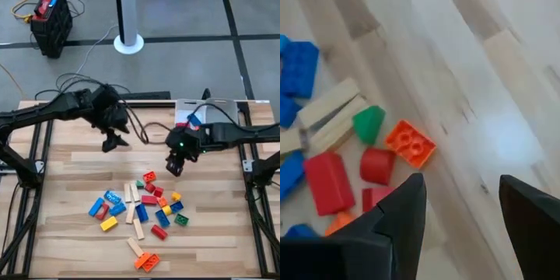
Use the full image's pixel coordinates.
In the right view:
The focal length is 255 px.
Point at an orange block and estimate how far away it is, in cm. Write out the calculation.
Location: (410, 144)
Edge pixels: (392, 130), (428, 158)
Size in pixels = √((428 - 392)² + (158 - 130)²) = 46 px
Real size ≈ 4.9 cm
Depth = focal length · real size / size in pixels = 255 · 4.9 / 46 = 27.2 cm
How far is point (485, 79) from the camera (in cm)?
28.4
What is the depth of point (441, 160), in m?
0.274
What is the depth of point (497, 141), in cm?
27.0
